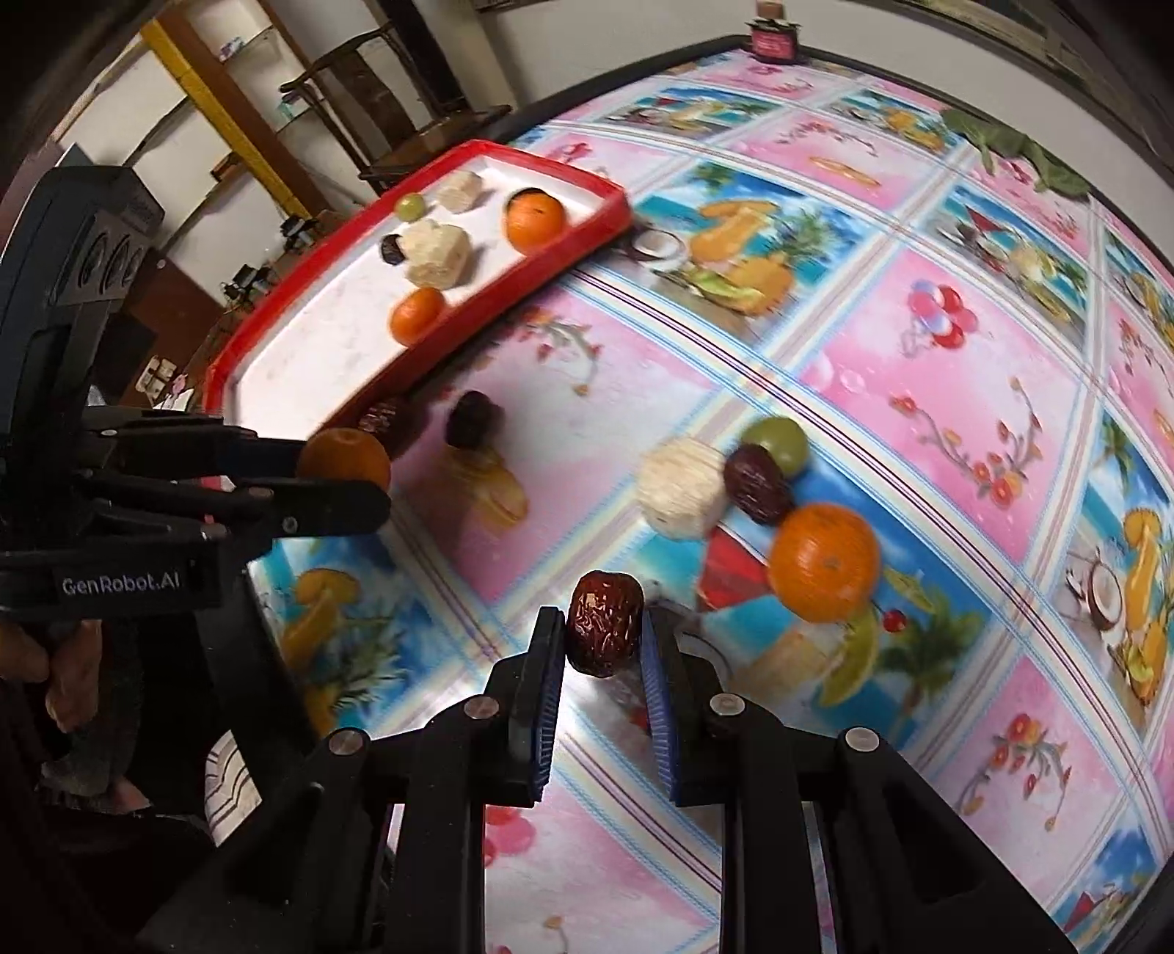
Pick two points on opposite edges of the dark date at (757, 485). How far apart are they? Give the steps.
True size ≈ 1.8 cm
Endpoints: (733, 503), (781, 469)
Size in the image = √((781 - 733)² + (503 - 469)²) = 59 px
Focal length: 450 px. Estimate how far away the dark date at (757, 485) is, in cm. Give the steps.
Depth = focal length × true size / size in the image = 450 × 1.8 / 59 = 13.7 cm
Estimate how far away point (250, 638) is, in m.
0.19
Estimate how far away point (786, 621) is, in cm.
14.0
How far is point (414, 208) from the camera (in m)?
0.28
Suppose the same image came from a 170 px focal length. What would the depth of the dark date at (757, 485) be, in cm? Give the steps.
Depth = focal length × true size / size in the image = 170 × 1.8 / 59 = 5.2 cm
